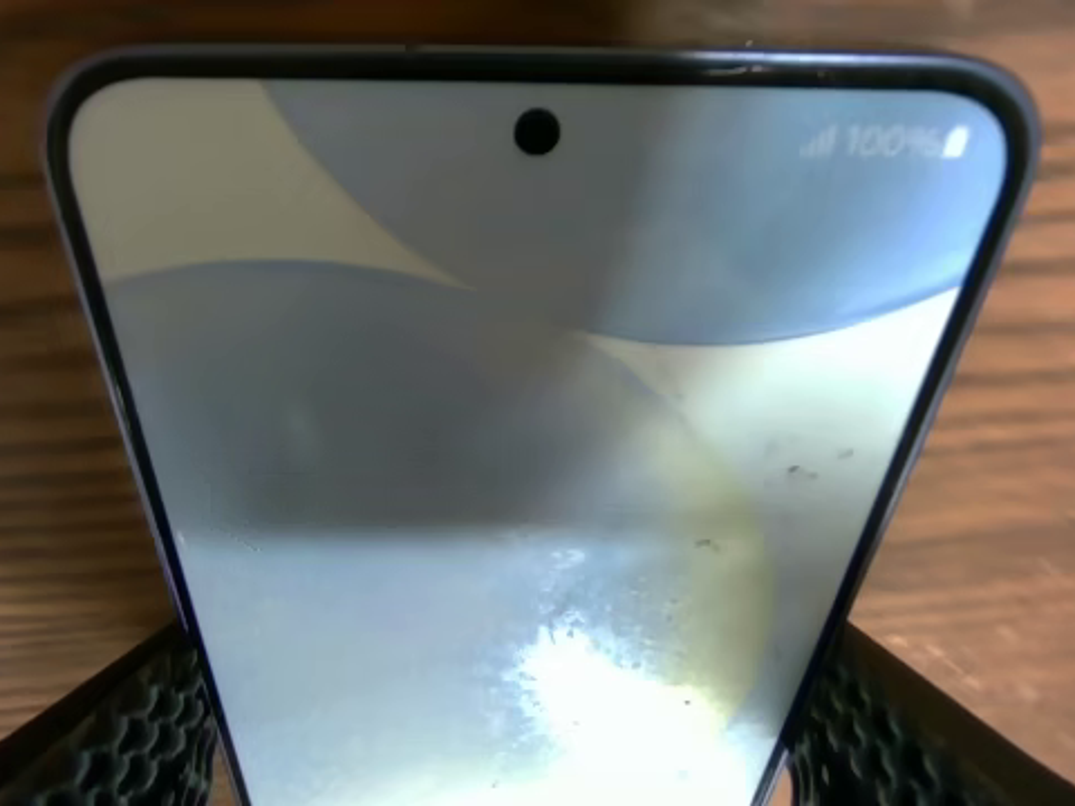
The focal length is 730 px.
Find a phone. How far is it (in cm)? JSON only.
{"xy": [534, 303], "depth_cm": 6.2}
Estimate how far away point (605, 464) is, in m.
0.071
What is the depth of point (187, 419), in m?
0.068
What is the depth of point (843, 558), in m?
0.078
